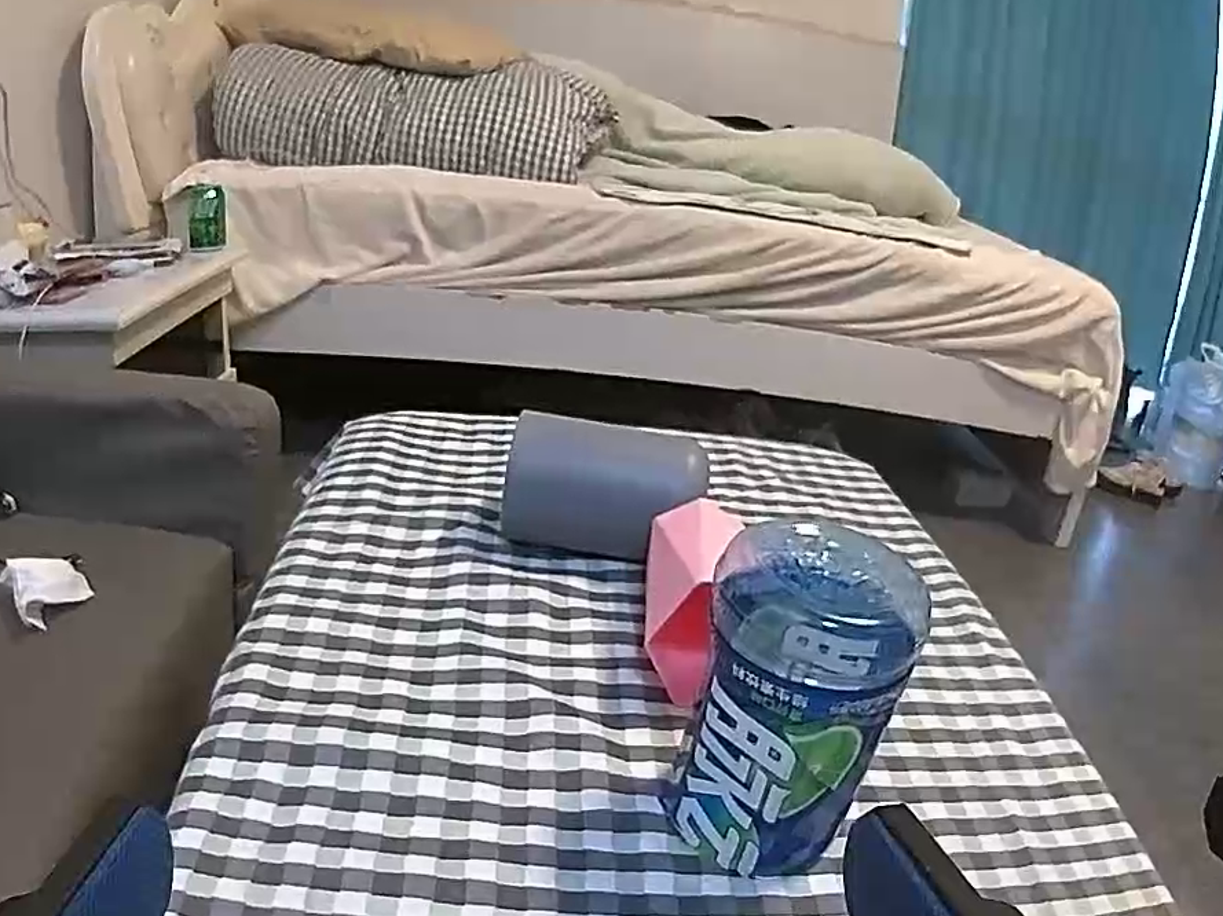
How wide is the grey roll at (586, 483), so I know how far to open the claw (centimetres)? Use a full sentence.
The true width of the grey roll at (586, 483) is 9.0 centimetres.
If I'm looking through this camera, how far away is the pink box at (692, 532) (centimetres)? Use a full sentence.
In this image, the depth of the pink box at (692, 532) is roughly 37.9 centimetres.
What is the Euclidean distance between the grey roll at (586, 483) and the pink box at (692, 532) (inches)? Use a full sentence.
The distance separating the grey roll at (586, 483) and the pink box at (692, 532) is roughly 2.8 inches.
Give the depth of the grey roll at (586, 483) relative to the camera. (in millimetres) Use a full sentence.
Along the camera's viewing axis, the grey roll at (586, 483) is 426 millimetres out.
